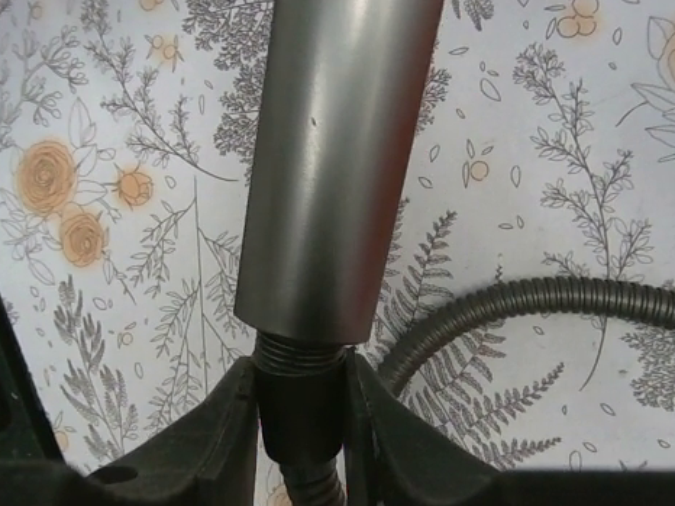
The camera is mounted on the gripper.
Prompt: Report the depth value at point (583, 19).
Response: 22.5 centimetres

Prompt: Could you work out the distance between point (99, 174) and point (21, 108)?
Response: 6.6 centimetres

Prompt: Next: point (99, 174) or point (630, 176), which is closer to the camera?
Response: point (630, 176)

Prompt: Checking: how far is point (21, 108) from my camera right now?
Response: 30.1 centimetres

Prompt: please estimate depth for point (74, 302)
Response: 28.1 centimetres

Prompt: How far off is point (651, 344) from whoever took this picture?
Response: 20.9 centimetres

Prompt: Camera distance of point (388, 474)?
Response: 7.3 centimetres

